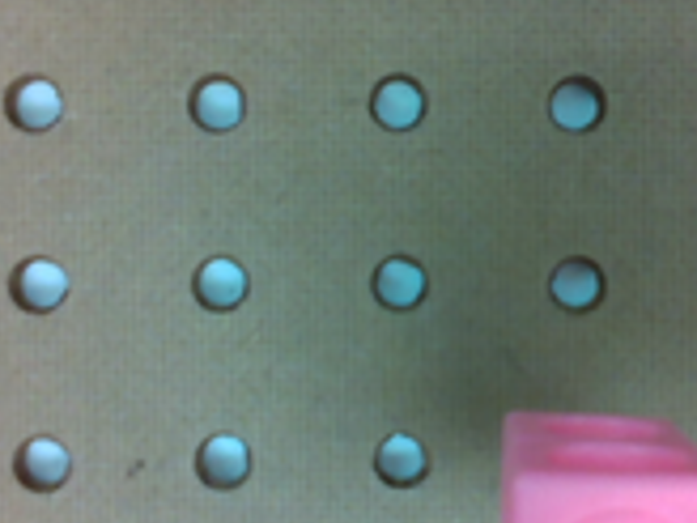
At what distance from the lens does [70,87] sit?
182 millimetres

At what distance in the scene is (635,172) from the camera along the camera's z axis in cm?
17.5

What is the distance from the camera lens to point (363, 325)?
0.179 meters

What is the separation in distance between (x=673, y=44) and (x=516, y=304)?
4.1 centimetres

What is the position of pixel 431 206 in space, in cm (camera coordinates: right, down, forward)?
(1.1, -0.8, 17.8)

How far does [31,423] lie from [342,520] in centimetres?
4.4

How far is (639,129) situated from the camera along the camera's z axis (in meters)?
0.175

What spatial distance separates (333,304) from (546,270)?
0.030 meters

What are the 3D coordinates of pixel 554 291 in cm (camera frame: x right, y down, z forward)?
(2.9, 0.4, 17.9)

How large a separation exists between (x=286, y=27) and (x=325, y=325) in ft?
0.133

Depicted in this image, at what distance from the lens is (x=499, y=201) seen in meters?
0.177

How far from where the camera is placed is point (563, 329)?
0.580ft

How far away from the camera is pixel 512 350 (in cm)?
17.7

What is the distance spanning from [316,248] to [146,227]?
0.023 metres

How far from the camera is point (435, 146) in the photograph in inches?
6.99

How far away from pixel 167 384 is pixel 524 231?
2.10 inches

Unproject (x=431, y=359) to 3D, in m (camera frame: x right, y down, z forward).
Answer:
(0.011, 0.013, 0.178)

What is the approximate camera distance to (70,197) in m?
0.182
